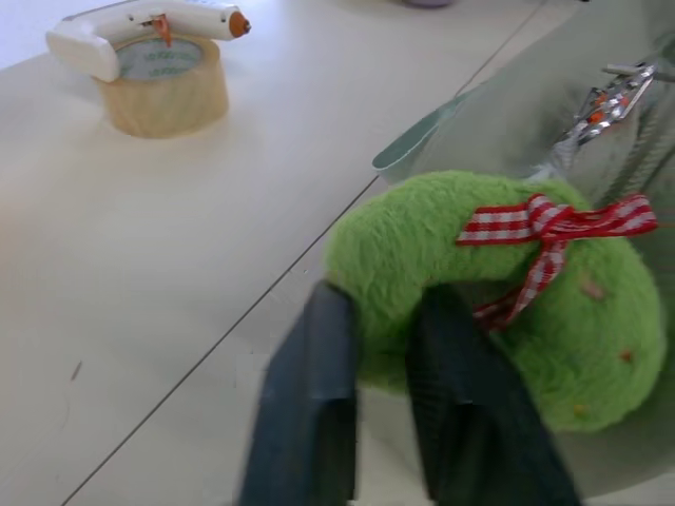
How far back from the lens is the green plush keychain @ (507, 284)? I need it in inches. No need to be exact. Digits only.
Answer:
3
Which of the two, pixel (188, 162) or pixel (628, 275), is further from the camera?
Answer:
pixel (188, 162)
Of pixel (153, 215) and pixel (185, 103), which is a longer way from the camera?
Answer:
pixel (185, 103)
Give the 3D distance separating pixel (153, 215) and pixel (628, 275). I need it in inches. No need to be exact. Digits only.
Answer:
11
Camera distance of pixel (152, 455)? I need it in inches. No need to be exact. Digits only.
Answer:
8
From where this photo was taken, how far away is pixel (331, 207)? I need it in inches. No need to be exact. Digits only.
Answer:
12
